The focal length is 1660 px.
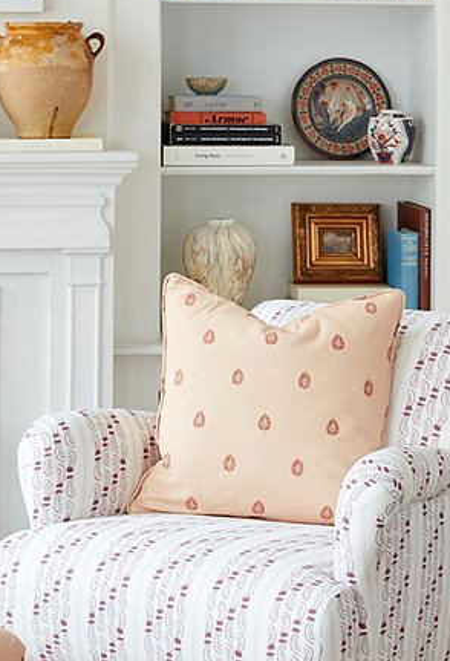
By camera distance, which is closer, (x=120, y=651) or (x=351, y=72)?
(x=120, y=651)

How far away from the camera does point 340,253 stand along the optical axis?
4.36 meters

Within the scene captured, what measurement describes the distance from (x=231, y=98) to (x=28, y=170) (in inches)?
24.8

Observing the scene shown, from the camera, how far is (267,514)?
9.71ft

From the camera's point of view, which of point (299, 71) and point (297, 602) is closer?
point (297, 602)

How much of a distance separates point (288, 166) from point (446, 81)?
438mm

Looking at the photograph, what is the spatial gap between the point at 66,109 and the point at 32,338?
546 millimetres

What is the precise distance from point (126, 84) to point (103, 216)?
0.38 m

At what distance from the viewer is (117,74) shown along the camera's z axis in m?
4.09

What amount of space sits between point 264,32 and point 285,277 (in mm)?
644

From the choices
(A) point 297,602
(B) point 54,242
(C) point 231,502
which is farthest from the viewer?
(B) point 54,242

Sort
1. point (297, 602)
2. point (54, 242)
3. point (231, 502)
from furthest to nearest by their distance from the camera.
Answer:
point (54, 242) → point (231, 502) → point (297, 602)

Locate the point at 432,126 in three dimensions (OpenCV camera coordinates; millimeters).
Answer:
(518, -510, 4201)

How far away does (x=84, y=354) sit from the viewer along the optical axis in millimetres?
3931

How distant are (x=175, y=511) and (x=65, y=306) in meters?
1.03

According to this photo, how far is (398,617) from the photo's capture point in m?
2.66

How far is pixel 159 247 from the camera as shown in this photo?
4.16 meters

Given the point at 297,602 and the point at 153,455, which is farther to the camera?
the point at 153,455

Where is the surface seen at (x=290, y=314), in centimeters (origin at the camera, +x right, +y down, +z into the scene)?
(13, -3, 329)

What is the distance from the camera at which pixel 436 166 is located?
13.7ft

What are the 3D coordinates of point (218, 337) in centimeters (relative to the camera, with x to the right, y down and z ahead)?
(-1, 1, 306)

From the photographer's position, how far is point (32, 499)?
118 inches

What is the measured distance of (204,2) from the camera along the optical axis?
13.7ft
